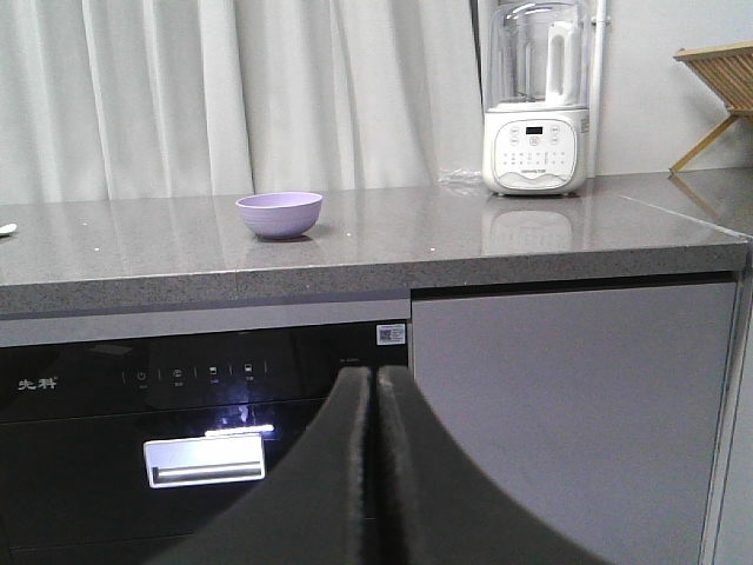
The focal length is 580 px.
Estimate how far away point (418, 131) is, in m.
1.339
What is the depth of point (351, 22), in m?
1.286
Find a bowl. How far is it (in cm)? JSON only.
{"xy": [275, 214], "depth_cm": 84.2}
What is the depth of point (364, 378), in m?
0.110
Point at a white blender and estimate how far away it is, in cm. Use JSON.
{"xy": [537, 77], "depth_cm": 116.3}
